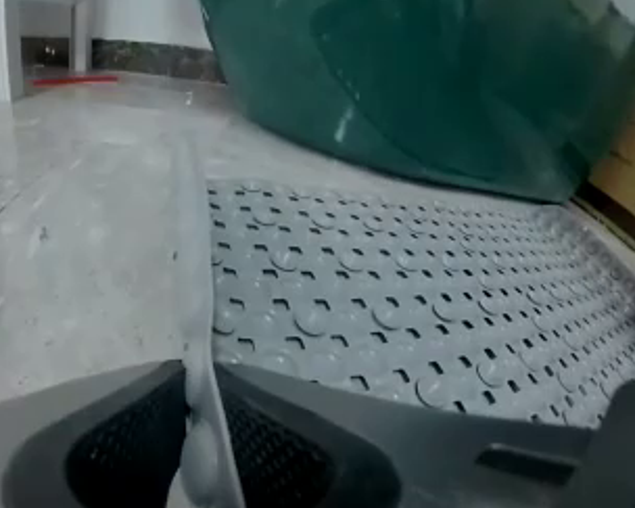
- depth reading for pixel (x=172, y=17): 65.6 cm
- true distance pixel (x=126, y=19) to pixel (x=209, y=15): 51.7 cm
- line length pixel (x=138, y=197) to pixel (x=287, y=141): 30.5 cm
